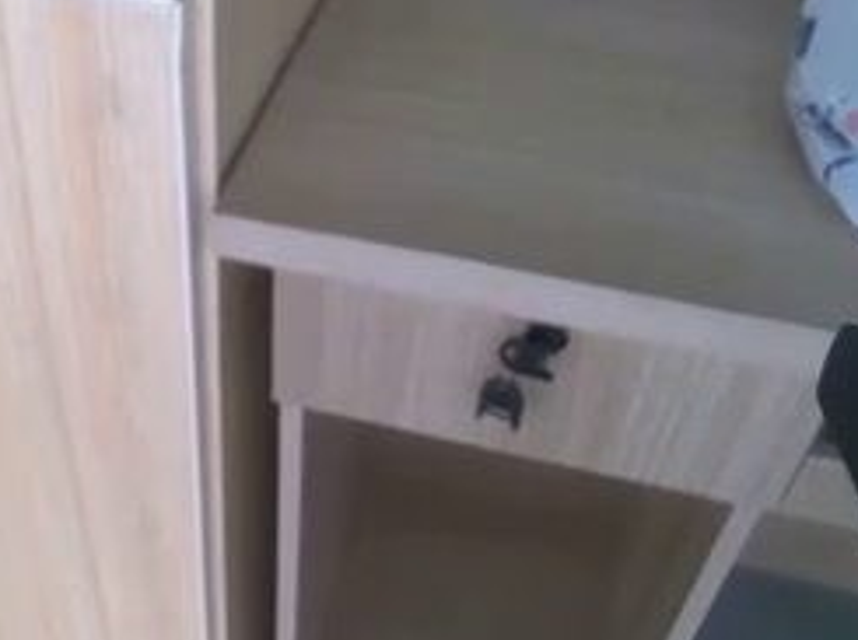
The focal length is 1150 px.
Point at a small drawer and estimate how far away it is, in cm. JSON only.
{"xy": [688, 421], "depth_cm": 60.5}
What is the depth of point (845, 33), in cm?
57.1
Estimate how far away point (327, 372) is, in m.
0.648
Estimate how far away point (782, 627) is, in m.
1.158
